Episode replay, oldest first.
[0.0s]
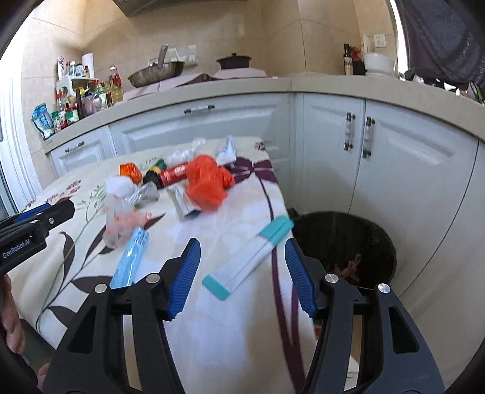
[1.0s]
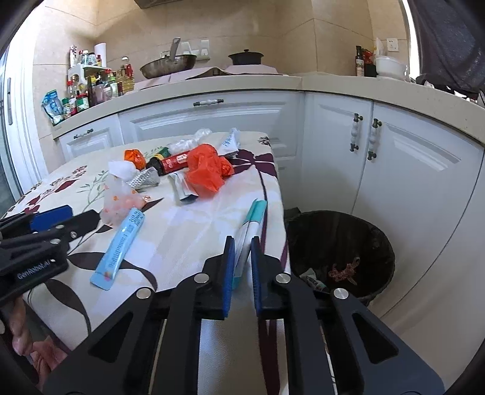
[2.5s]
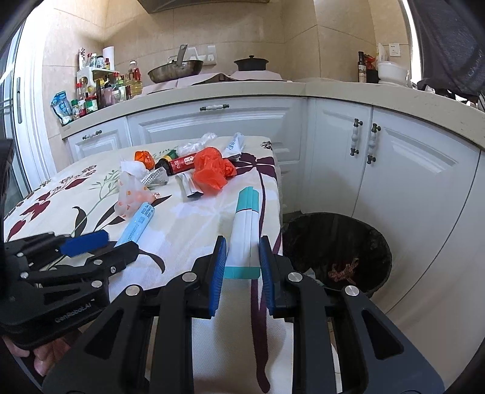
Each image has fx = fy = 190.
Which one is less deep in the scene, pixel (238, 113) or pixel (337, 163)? Pixel (337, 163).
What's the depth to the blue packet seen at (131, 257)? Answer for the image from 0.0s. 0.132 m.
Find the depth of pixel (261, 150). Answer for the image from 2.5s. 0.375 m.
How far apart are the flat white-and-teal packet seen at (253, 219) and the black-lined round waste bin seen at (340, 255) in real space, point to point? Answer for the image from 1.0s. 0.412 m.
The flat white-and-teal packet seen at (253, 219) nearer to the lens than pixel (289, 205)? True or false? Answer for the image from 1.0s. True.
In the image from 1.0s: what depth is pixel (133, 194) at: 0.176 m.
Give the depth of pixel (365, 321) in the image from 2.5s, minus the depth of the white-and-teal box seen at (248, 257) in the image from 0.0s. -0.092 m.
